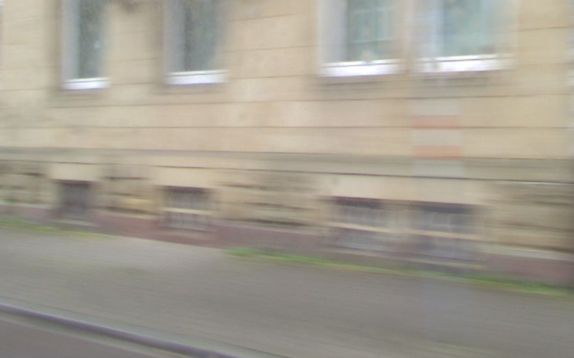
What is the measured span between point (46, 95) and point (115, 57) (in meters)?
1.47

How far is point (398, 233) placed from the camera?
21.9 feet

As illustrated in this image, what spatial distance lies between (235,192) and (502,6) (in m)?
3.46

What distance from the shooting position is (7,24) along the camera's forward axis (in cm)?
1016

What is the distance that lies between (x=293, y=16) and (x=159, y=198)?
9.30 ft

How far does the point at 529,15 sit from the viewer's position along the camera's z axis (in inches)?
232

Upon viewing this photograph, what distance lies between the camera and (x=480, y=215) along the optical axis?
248 inches

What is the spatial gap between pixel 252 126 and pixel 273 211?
3.15ft

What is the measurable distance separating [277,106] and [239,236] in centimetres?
147

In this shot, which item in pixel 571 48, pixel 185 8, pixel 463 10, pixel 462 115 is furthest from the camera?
pixel 185 8

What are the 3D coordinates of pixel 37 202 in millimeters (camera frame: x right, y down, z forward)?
(-3514, 314, 9795)

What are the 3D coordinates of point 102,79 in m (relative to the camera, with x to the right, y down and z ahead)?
(-2.56, -1.34, 9.49)

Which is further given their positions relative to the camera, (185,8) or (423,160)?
(185,8)

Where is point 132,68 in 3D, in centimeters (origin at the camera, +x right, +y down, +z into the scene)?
(-198, -137, 874)

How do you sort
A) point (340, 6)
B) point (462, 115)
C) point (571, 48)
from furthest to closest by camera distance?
point (340, 6), point (462, 115), point (571, 48)

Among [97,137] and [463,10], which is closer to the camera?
[463,10]

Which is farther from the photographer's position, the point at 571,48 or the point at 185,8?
the point at 185,8

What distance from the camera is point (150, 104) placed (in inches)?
337

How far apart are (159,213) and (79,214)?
1.62 m

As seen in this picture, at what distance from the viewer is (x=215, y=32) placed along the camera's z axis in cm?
874

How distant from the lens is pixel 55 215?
9.67 m

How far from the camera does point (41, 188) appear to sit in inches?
384

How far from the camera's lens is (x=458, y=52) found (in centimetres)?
687
